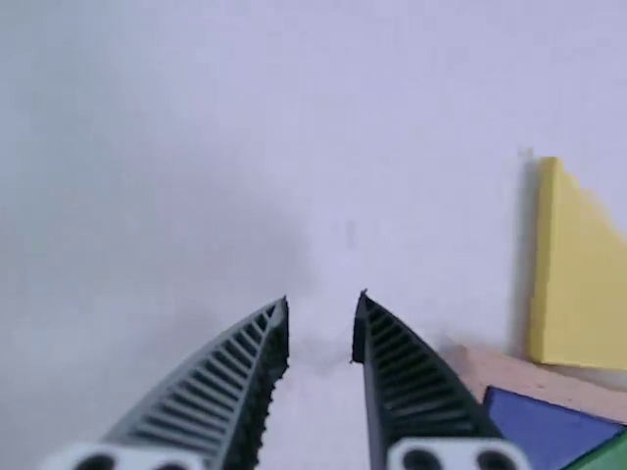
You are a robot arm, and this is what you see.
> Guess how far the yellow triangle at pixel <573, 284> is from the lens. Measure in inches. Roughly is fine. Say it as you would aloud.
six inches
> Guess how far the bare white worktop at pixel <177, 137> is from the lens. Measure in inches. Roughly is fine. Say it as you would aloud.
six inches
> Guess how far the square wooden tray at pixel <495, 370> is from the lens. Measure in inches. Roughly is fine. Say it as you would aloud.
six inches
> Guess how far the point at <613, 157> is from the lens. Measure in inches. Roughly is fine. Say it as you would aloud.
six inches
> Guess how far the point at <273, 53> is from the lens. Measure in inches. Roughly is fine. Say it as you would aloud.
six inches
